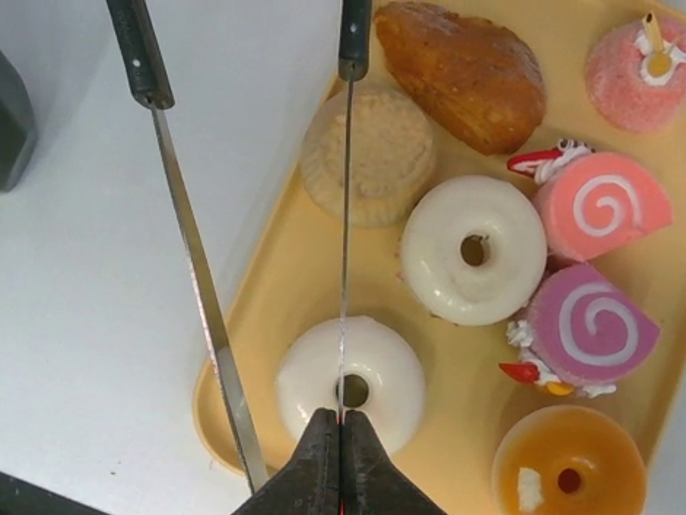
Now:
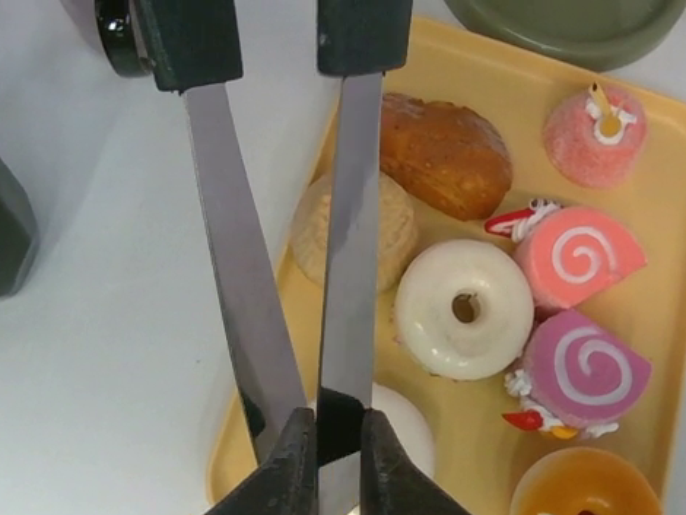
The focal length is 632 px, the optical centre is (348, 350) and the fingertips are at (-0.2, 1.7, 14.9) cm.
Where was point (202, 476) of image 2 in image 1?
[188, 396]
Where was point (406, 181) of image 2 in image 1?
[429, 105]
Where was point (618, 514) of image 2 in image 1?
[601, 475]
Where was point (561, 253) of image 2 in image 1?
[583, 201]
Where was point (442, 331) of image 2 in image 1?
[448, 273]
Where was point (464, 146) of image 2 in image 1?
[497, 73]
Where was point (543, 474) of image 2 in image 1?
[531, 430]
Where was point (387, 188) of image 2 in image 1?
[407, 113]
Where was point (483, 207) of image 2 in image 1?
[509, 142]
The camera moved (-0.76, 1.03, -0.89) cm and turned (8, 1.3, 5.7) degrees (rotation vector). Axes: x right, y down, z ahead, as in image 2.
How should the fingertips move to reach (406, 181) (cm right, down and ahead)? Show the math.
In image 1: (429, 105)
Lens distortion: small
Without the rotation = (429, 105) rotated by (-8, -1.3, -5.7) degrees = (392, 196)
Disparity in y = 196 - 181 = 15 px
Pixels from centre = 196 - 350 = -154 px
Depth = (focal length * move down - pixels from centre * move ahead) / disparity = (632 * 1.03 - (-154) * (-0.89)) / 15 = (650.96 - 137.06) / 15 = 513.9 / 15 = 34.3 cm
Right of the camera = (x - centre x) * depth / focal length = (406 - 348) * 34.3 / 632 = 3.1 cm
Down from the camera = (y - centre y) * depth / focal length = (181 - 350) * 34.3 / 632 = -9.2 cm
From the fingertips = (right, down, depth) - fingertips = (3.1, -9.2, 34.3) - (-0.2, 1.7, 14.9) = (3.3, -10.9, 19.4) cm
Is that point where the fingertips would close? no
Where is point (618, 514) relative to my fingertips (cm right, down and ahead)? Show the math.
In image 1: (601, 475)
Lens distortion: small
Without the rotation = (601, 475) rotated by (-8, -1.3, -5.7) degrees = (609, 542)
Disparity in y = 542 - 514 = 28 px
Pixels from centre = 542 - 350 = 192 px
Depth = (focal length * move down - pixels from centre * move ahead) / disparity = (632 * 1.03 - 192 * (-0.89)) / 28 = (650.96 - (-170.88)) / 28 = 821.84 / 28 = 29.4 cm
Right of the camera ~ 12.7 cm
Down from the camera ~ 7.7 cm
From the fingertips = (right, down, depth) - fingertips = (12.7, 7.7, 29.4) - (-0.2, 1.7, 14.9) = (12.9, 6.0, 14.5) cm
Is that point where the fingertips would close? no
